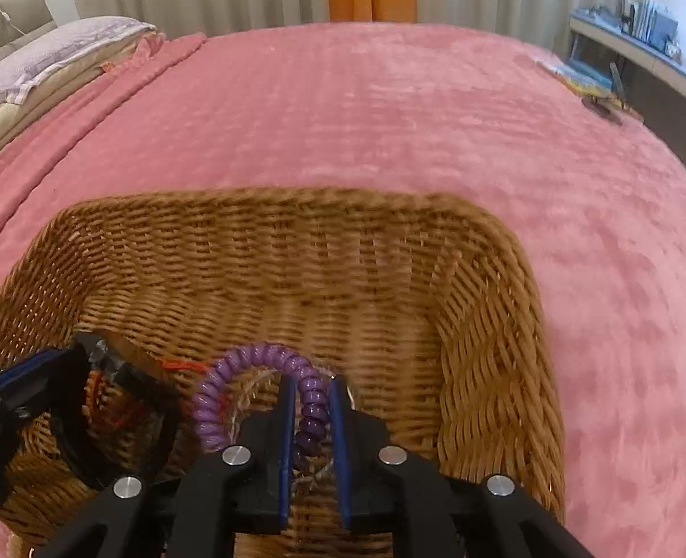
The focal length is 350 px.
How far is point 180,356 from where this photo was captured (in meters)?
0.170

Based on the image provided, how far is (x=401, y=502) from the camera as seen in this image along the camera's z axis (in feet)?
0.214

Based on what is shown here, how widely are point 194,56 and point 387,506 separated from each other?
1023 mm

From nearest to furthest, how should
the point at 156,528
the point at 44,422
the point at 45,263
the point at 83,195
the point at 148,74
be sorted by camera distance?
1. the point at 156,528
2. the point at 44,422
3. the point at 45,263
4. the point at 83,195
5. the point at 148,74

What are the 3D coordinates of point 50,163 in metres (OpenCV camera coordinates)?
(-0.436, -0.189, 0.374)

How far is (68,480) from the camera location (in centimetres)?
11.8

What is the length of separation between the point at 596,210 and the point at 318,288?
0.273 metres

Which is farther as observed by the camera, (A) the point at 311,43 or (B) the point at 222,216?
(A) the point at 311,43

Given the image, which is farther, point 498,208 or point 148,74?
point 148,74

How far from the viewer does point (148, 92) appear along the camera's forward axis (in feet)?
1.790

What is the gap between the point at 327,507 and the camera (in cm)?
12.3

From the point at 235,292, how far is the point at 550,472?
17.8 cm

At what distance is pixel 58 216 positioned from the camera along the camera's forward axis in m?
0.178

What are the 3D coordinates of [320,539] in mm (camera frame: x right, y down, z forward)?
(-7, 105, 114)

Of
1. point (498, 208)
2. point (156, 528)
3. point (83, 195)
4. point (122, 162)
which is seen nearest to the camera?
point (156, 528)

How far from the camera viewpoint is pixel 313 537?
4.52 inches

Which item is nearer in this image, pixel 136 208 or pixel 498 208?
pixel 136 208

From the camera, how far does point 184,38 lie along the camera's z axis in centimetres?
84.7

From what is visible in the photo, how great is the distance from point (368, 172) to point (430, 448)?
22.0 centimetres

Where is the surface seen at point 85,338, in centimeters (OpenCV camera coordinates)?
(-10.5, 2.3, 11.5)

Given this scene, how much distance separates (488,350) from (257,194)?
0.433 feet

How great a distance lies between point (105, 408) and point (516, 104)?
0.569m

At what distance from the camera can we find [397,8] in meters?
1.305
